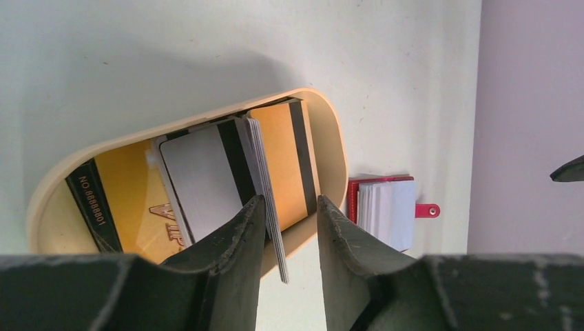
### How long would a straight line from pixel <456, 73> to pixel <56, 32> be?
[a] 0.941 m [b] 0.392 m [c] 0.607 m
c

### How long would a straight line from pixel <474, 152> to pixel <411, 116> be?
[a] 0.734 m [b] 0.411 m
b

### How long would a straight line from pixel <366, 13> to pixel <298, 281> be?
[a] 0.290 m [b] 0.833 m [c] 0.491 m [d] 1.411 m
a

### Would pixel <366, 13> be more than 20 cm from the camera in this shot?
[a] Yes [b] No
a

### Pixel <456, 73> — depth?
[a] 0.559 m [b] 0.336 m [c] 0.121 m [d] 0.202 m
a

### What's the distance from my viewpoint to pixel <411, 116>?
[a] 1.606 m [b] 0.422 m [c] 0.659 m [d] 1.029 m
b

